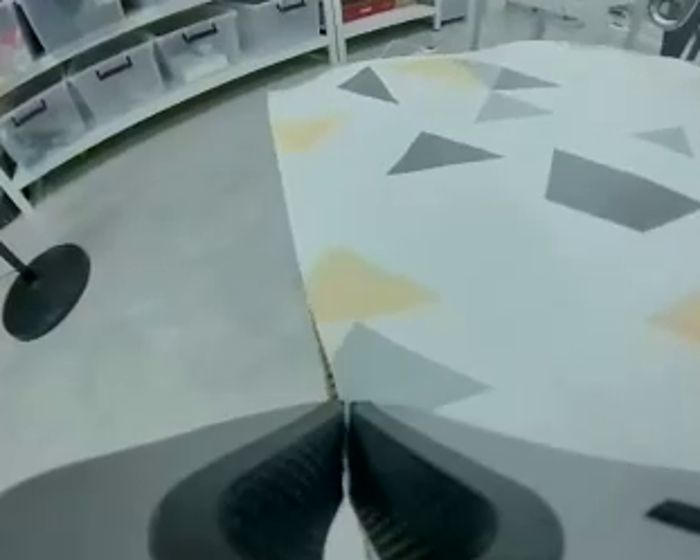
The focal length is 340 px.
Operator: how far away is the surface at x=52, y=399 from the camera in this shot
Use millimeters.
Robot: About 792 millimeters
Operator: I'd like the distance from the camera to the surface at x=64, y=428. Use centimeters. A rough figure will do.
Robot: About 75 centimeters
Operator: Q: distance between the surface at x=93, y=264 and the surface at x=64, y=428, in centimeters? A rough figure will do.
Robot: About 59 centimeters
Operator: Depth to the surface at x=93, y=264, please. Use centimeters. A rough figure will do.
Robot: About 106 centimeters
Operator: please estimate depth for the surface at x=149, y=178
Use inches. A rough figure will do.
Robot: About 52 inches
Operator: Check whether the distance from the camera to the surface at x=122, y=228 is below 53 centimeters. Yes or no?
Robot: No
